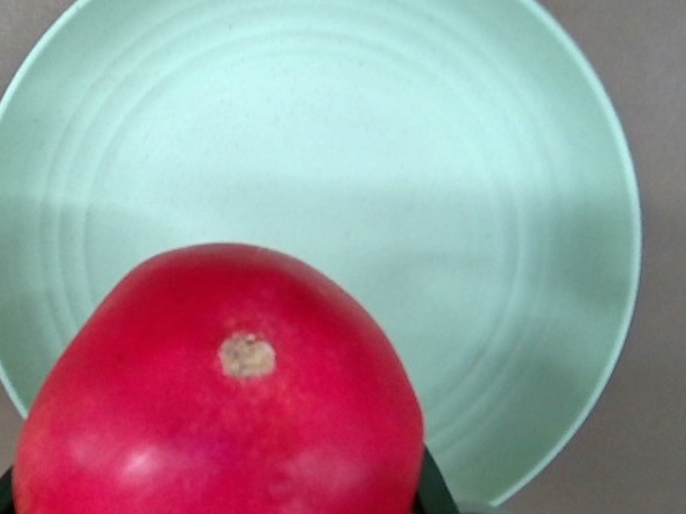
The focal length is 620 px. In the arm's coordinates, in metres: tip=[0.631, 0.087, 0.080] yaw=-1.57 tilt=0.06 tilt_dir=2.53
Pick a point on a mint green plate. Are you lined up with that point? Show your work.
Mint green plate: pixel (403, 109)
Going straight down, the gripper lands at: (255, 344)
Offset right in the image ≈ 0.054 m
Offset up in the image ≈ 0.089 m
Image right, in the arm's axes = (cos(yaw), sin(yaw)) = (cos(-1.57), sin(-1.57)) = (0.001, -1.000)
Image up, in the arm's axes = (-sin(yaw), cos(yaw)) = (1.000, 0.001)
Move = offset right × image right + offset up × image up = 0.054 × (0.001, -1.000) + 0.089 × (1.000, 0.001) = (0.089, -0.054) m
Goal = tip + move = (0.631, 0.087) + (0.089, -0.054) = (0.720, 0.033) m
Length of the move = √(0.089² + (-0.054)²) = 0.104 m
Lined up (within 0.02 m)? 0.104 ≥ 0.02, so no
